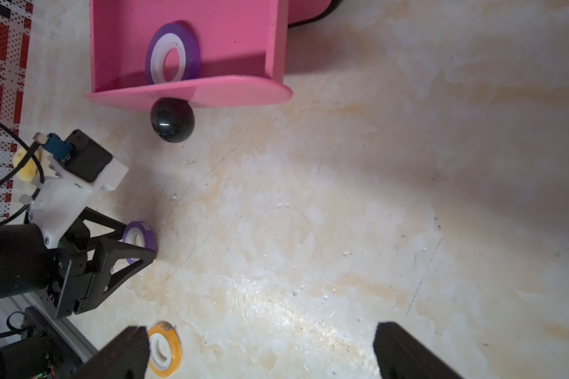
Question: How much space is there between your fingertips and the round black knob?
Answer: 14.8 cm

